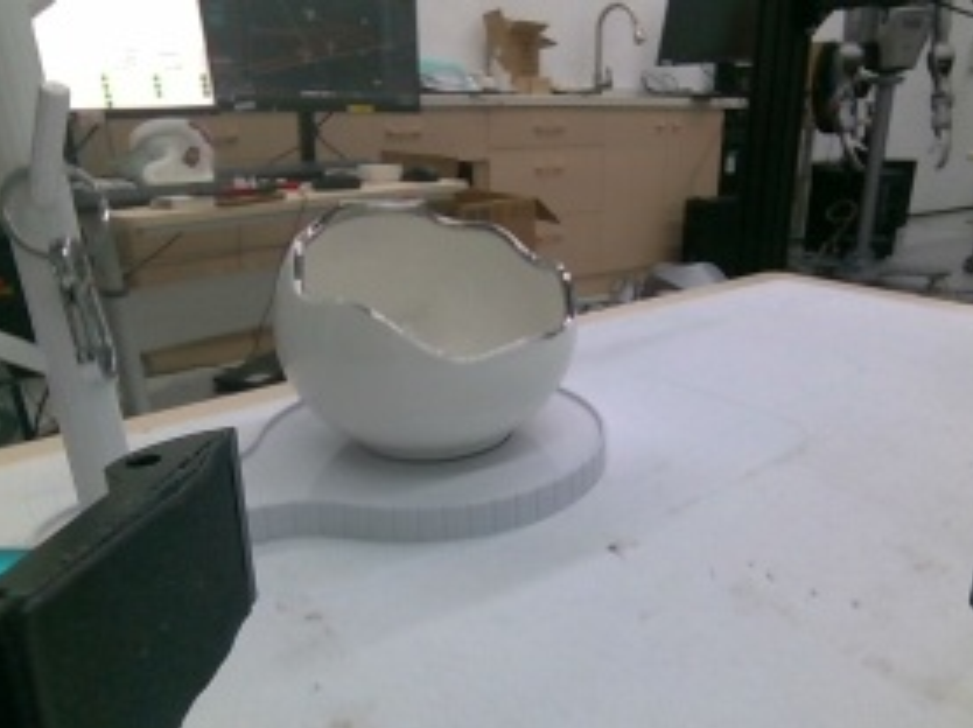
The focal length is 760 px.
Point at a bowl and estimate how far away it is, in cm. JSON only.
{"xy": [425, 316], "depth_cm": 39.3}
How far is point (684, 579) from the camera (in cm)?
27.8
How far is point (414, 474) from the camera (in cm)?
32.6
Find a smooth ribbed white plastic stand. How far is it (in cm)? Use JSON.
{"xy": [327, 488], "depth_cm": 31.4}
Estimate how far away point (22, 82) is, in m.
0.226
